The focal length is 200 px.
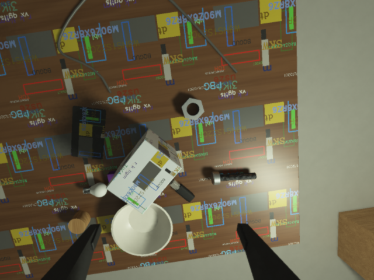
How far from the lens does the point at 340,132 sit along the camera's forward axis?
113.9 centimetres

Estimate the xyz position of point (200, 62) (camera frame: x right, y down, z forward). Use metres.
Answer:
(0.019, -0.124, 0.320)

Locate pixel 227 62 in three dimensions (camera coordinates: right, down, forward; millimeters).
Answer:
(61, -123, 323)

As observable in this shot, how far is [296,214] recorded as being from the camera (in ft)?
1.309

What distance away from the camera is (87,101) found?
0.306 metres

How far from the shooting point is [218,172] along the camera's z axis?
34.6cm

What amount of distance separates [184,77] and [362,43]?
1.180m

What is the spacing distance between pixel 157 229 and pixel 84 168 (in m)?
0.170

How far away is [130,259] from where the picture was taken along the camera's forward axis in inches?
14.59

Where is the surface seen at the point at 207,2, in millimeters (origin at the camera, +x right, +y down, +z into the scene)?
(29, -209, 305)

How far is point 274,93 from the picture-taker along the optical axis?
34.7 centimetres

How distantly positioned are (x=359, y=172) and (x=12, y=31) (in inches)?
61.30

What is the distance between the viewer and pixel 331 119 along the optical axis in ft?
3.669

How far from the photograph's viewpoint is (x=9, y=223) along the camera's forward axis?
12.77 inches

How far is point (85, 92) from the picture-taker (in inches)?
11.91
